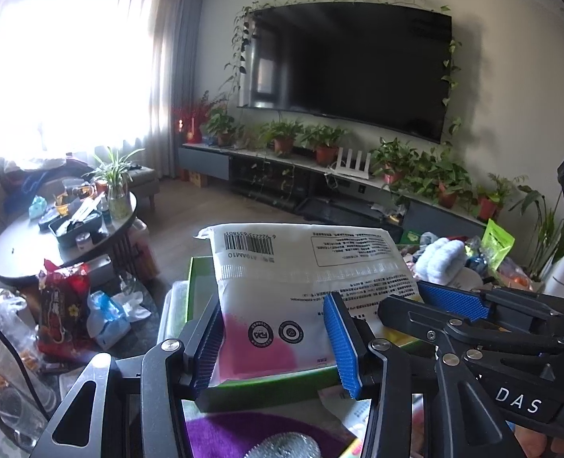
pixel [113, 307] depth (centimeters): 46
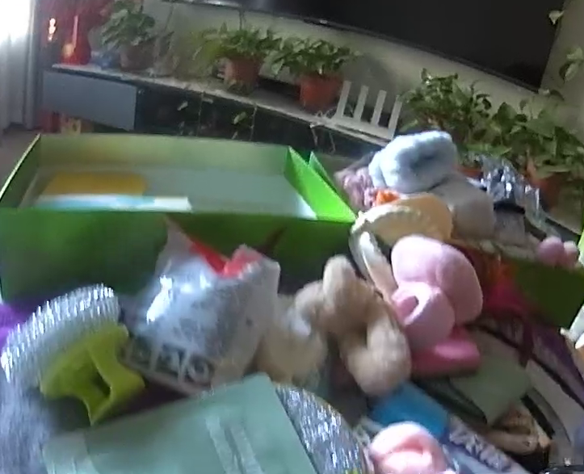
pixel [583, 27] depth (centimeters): 139
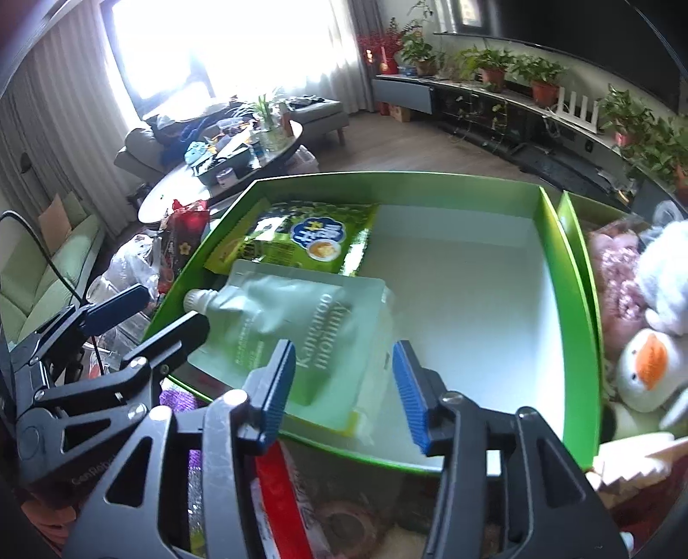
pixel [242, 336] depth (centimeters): 15
